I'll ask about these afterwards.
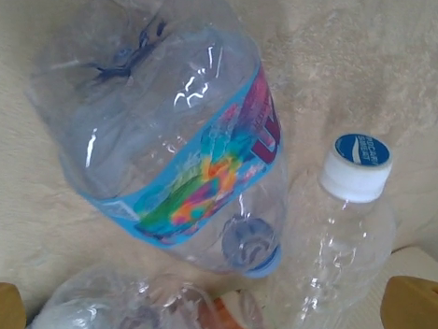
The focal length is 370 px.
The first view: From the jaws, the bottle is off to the right as seen in the photo.
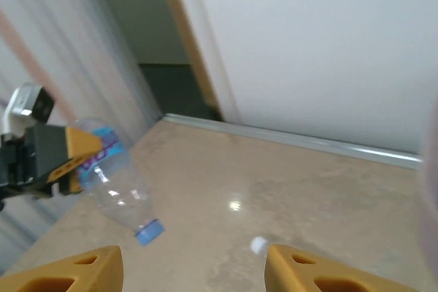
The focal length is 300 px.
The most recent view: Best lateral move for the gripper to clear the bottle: right.
